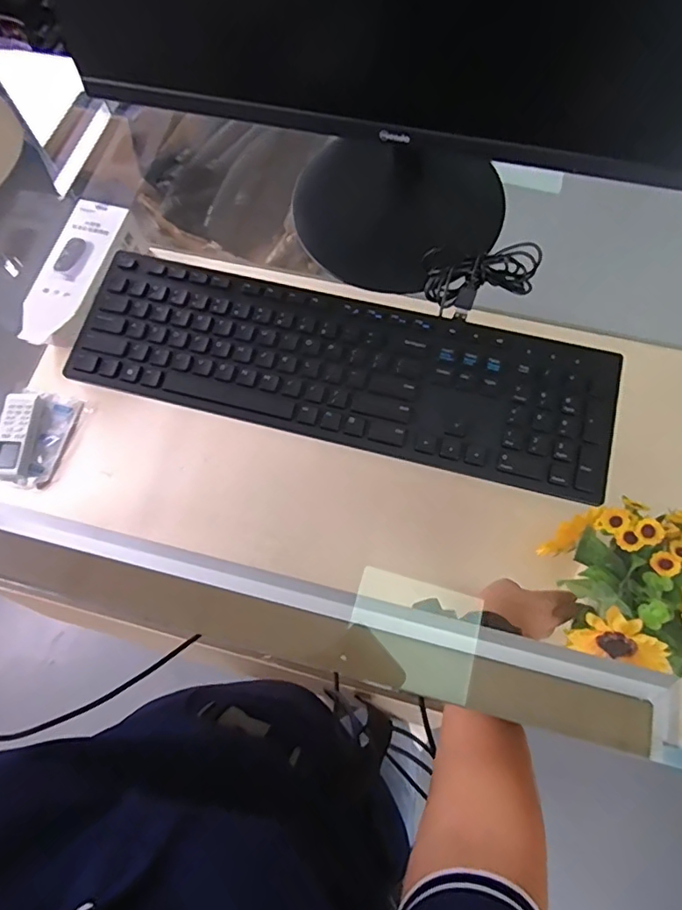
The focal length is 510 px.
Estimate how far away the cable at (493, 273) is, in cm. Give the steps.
Edges: (424, 295), (542, 261)
True span ≈ 10.5 cm
Span in the image = √((542 − 424)² + (295 − 261)²) = 123 px
Depth = focal length × true span / span in the image = 510 × 10.5 / 123 = 43.5 cm
